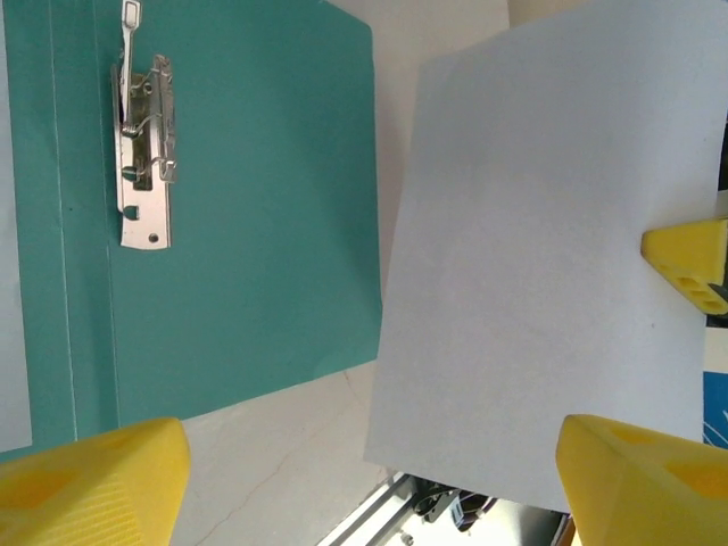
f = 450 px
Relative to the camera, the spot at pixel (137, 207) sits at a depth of 25.1 centimetres.
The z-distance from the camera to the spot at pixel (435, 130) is 32.2 centimetres.
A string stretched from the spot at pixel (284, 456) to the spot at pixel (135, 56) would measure 28.4 centimetres.
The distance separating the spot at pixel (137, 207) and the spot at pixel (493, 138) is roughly 22.2 centimetres.
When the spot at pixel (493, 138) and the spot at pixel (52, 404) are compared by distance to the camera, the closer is the spot at pixel (52, 404).
